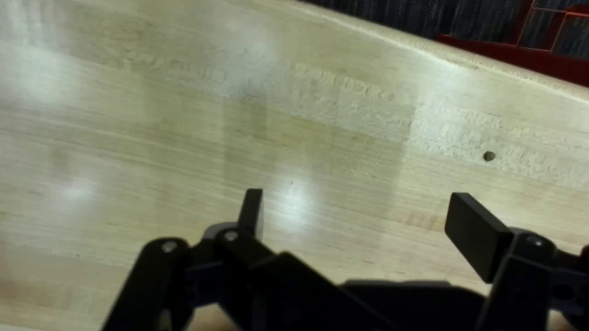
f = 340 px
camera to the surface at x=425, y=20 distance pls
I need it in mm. 1045 mm
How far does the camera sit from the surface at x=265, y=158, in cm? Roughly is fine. 19 cm
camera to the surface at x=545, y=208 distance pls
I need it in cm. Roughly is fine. 20 cm
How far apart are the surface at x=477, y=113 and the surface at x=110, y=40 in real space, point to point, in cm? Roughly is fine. 19 cm
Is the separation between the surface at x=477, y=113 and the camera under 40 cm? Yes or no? yes
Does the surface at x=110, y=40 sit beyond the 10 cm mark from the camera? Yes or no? yes
